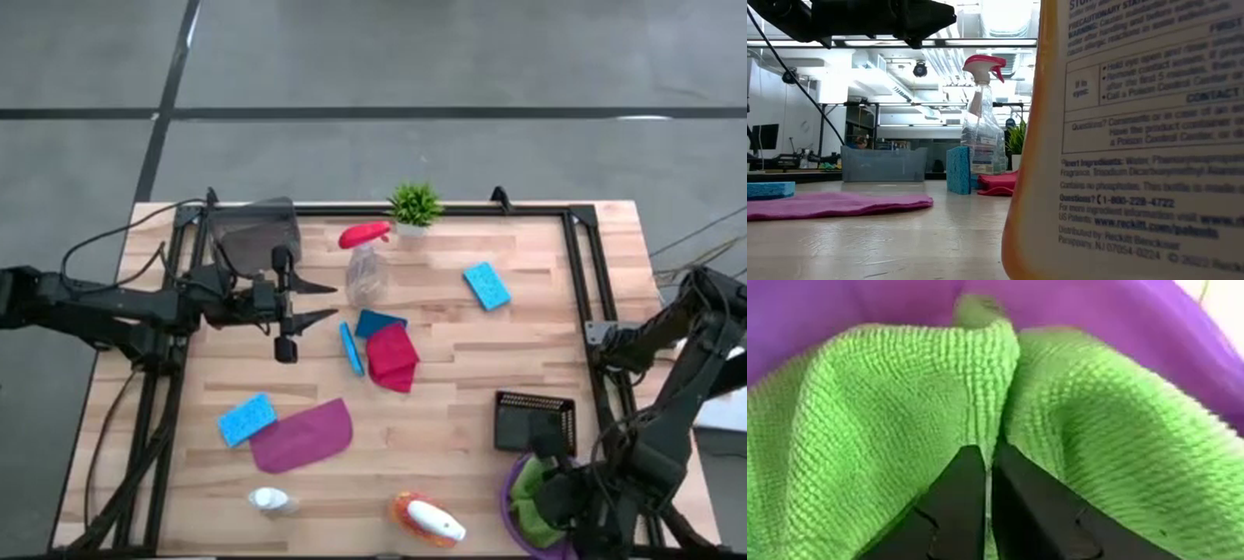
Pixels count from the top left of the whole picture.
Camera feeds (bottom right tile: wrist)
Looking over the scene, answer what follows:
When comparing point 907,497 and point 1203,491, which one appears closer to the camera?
point 1203,491

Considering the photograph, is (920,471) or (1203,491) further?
(920,471)

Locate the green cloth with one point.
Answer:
[1072,461]

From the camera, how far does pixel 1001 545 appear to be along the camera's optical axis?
10.0 cm

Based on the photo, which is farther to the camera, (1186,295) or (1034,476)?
(1186,295)

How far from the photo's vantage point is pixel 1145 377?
0.339 feet

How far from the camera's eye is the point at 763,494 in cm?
12.1

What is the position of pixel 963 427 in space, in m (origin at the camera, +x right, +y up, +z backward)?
(-0.008, -0.002, -0.115)

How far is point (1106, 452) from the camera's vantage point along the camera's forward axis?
10.8 cm

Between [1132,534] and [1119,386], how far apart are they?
1.62 inches

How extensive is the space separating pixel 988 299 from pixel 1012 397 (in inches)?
1.13

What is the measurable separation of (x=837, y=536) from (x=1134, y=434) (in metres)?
0.07

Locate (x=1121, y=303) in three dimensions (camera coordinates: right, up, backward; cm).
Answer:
(3.0, 2.8, -11.7)

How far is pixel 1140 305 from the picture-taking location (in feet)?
0.38

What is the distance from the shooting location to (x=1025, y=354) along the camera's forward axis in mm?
116

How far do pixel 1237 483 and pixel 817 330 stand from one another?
4.22 inches

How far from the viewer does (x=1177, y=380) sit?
123 mm

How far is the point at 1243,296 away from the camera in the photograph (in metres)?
0.25
